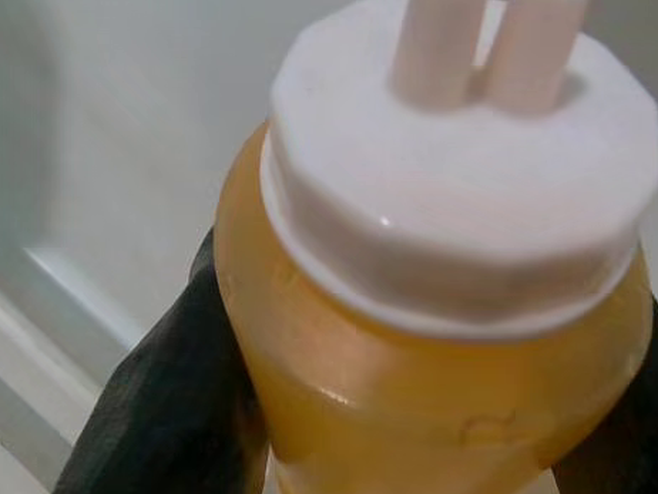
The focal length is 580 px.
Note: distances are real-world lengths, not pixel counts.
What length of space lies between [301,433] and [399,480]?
0.012 metres

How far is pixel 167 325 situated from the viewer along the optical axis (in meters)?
0.066

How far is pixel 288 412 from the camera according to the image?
63 millimetres

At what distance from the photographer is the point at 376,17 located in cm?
6.4

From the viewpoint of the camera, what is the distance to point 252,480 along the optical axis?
0.073 meters

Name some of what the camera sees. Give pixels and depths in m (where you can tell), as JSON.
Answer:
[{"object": "bottle", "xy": [442, 353], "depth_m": 0.057}, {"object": "plain white cap", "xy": [462, 191]}]

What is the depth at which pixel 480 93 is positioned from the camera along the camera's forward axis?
0.196ft

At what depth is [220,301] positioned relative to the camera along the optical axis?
2.60 inches

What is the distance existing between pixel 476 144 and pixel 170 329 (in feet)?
0.126

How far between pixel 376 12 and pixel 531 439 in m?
0.050

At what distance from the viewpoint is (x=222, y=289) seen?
0.212 feet

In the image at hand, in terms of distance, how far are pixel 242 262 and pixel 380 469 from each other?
2.7cm

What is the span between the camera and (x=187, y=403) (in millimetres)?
58

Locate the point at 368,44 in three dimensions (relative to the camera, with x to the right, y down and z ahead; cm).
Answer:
(0.4, -2.2, 6.2)

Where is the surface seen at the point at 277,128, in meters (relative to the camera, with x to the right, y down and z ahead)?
(-0.005, -0.012, 0.058)
